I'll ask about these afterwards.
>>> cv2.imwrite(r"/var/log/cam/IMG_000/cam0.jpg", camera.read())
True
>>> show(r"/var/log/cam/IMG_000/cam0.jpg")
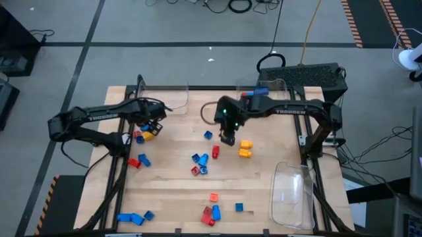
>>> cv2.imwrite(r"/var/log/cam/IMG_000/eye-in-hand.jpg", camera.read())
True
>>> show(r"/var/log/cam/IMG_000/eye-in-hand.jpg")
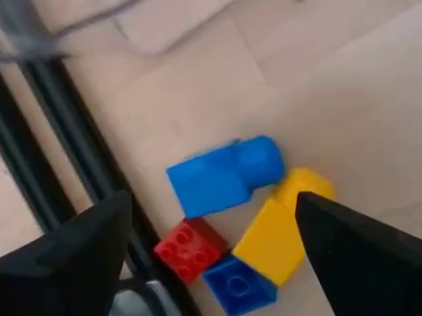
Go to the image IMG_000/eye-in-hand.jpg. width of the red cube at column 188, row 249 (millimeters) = 36
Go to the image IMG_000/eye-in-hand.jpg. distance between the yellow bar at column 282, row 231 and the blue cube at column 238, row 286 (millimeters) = 45
